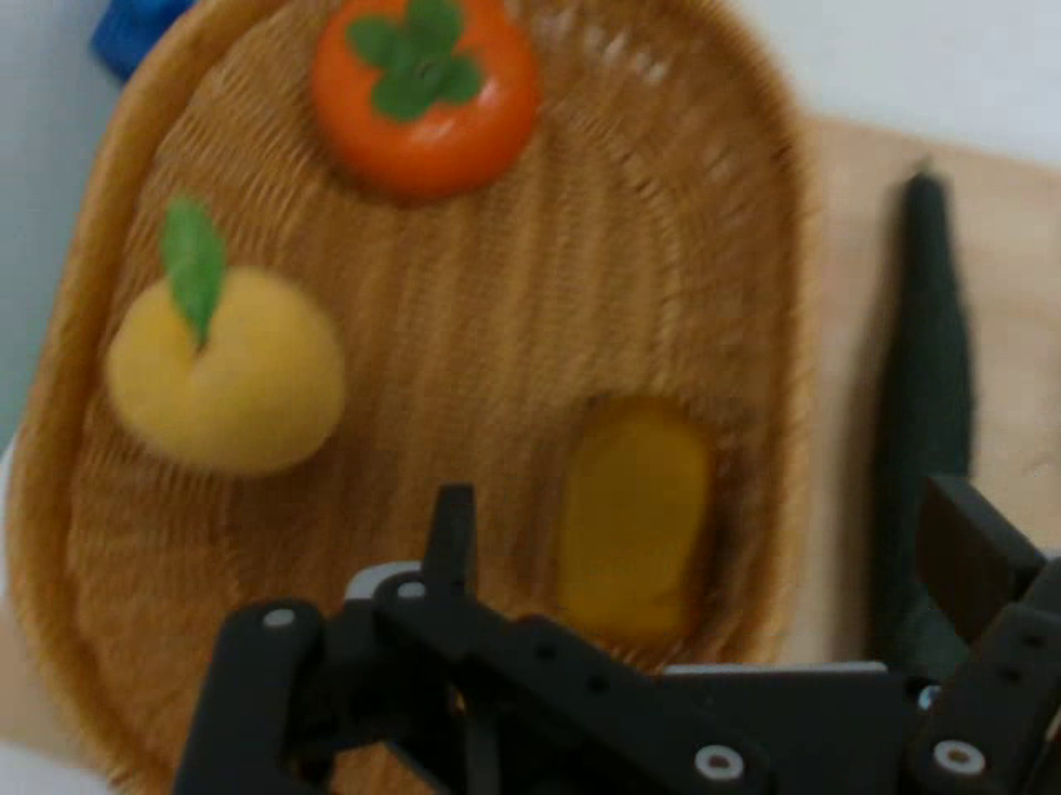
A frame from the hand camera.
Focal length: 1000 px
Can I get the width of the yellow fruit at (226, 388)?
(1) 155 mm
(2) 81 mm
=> (2)
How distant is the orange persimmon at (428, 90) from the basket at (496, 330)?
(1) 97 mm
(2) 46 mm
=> (1)
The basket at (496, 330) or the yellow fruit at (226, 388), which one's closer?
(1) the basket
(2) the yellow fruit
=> (2)
